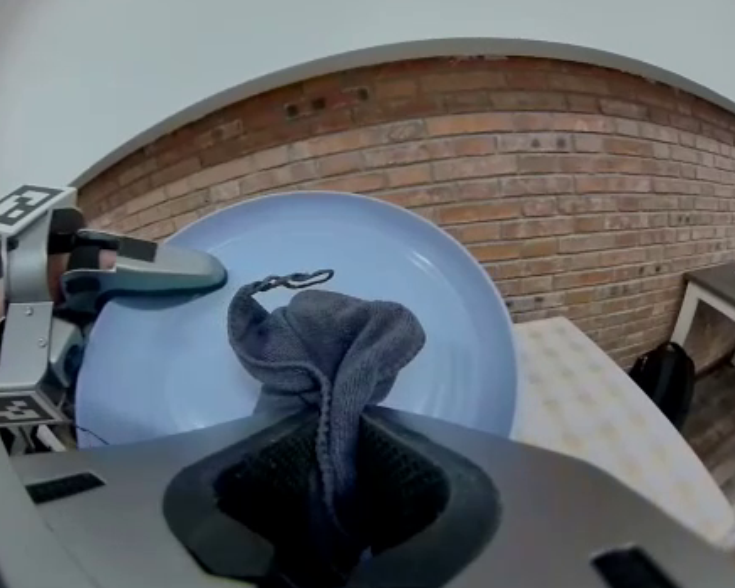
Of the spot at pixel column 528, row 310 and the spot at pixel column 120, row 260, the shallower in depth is the spot at pixel column 120, row 260.
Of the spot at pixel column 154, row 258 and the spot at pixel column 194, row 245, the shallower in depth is the spot at pixel column 154, row 258.
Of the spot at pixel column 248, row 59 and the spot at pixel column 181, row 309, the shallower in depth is the spot at pixel column 181, row 309.
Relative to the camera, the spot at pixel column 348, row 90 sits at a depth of 22.7 inches.
